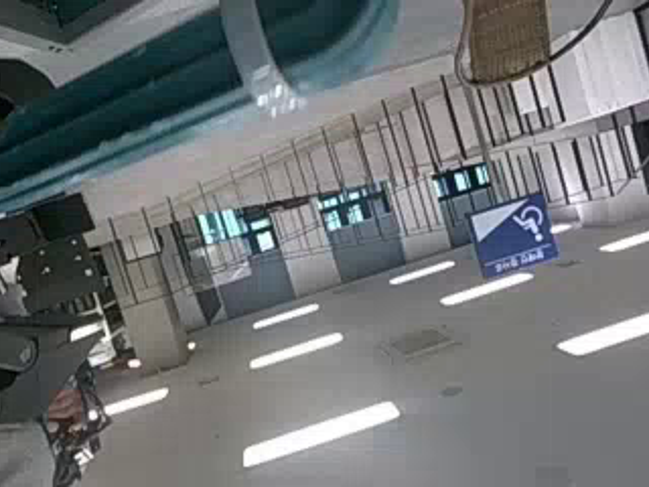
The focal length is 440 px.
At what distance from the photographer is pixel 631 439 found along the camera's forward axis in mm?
2444

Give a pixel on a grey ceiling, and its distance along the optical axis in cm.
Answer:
(443, 386), 363.8 cm

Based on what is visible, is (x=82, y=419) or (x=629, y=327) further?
(x=629, y=327)

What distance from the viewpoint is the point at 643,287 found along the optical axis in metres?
4.32

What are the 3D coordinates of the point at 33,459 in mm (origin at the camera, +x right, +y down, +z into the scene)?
(-668, 499, 944)

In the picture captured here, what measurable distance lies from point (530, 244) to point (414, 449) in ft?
6.70

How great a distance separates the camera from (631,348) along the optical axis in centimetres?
335.4

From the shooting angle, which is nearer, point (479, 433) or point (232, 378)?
point (479, 433)

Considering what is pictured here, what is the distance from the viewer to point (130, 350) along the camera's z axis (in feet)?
21.59

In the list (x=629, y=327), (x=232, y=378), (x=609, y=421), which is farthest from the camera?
(x=232, y=378)

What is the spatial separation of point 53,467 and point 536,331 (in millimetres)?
4014

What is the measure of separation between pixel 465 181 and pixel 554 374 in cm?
532.8

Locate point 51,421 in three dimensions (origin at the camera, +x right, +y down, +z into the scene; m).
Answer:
(-0.622, 0.406, 0.942)

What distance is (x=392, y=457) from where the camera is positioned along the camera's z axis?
2920 millimetres

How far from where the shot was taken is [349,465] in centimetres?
297.1

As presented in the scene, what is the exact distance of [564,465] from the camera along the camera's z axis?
7.867 ft

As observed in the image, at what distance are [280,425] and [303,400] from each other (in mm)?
403

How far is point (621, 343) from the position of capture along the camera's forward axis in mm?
3444
